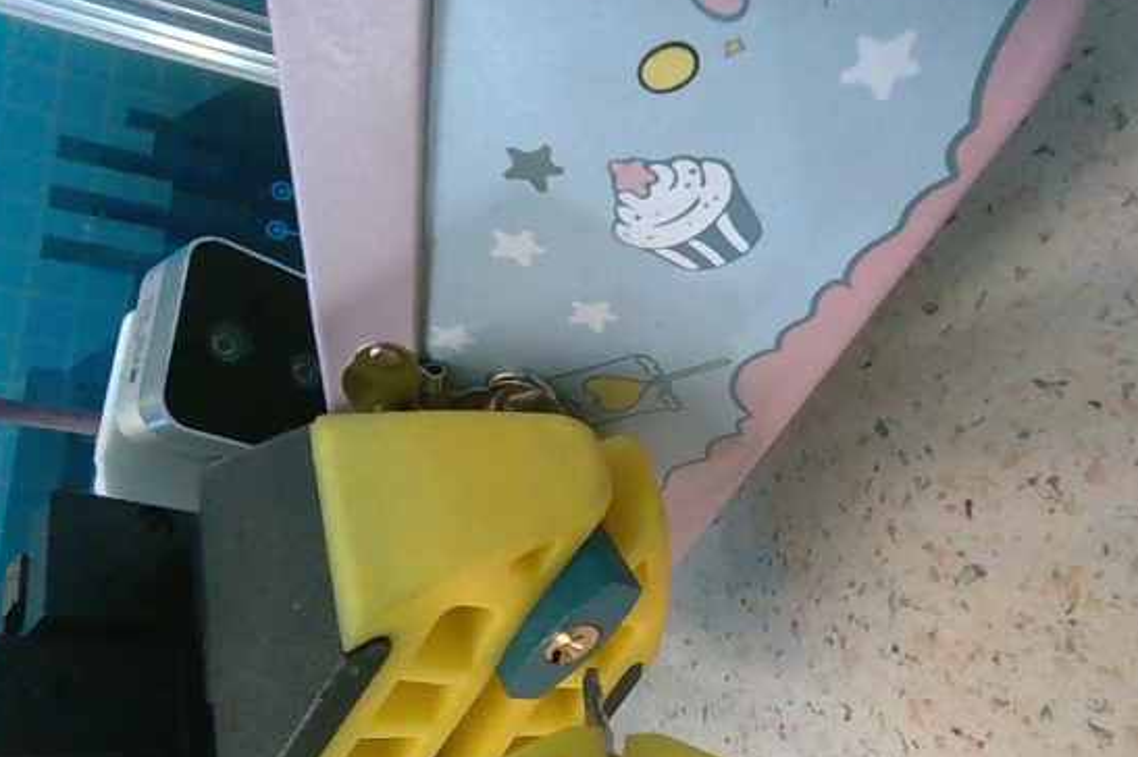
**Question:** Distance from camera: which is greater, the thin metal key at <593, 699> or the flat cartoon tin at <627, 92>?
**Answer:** The thin metal key.

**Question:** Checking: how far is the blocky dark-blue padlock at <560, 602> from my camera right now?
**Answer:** 10.8cm.

